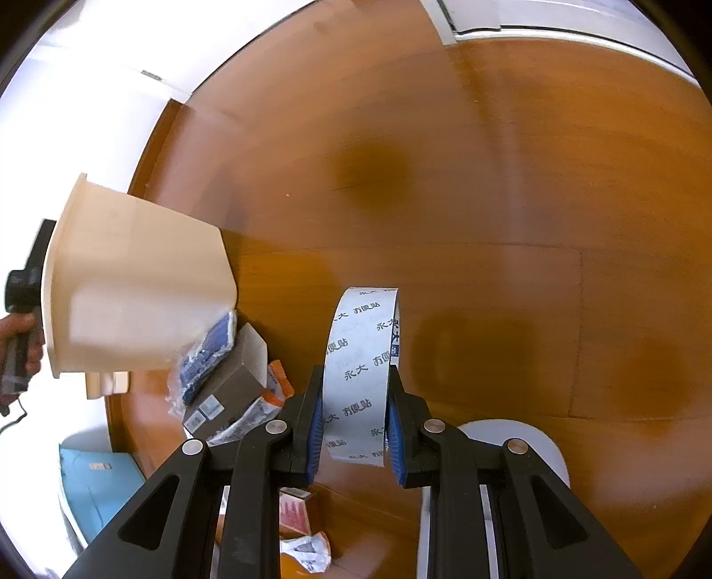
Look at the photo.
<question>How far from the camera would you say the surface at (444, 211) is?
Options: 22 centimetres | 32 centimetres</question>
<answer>22 centimetres</answer>
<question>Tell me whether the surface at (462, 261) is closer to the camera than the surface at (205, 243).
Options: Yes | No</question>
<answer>Yes</answer>
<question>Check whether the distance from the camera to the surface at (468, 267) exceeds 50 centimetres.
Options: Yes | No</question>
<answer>No</answer>
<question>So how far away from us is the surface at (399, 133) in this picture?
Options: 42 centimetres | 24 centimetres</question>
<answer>24 centimetres</answer>
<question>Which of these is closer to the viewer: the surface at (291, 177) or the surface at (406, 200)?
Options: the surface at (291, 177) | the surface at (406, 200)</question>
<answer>the surface at (406, 200)</answer>
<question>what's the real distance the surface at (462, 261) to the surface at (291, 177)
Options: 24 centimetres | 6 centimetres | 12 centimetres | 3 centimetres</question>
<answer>24 centimetres</answer>
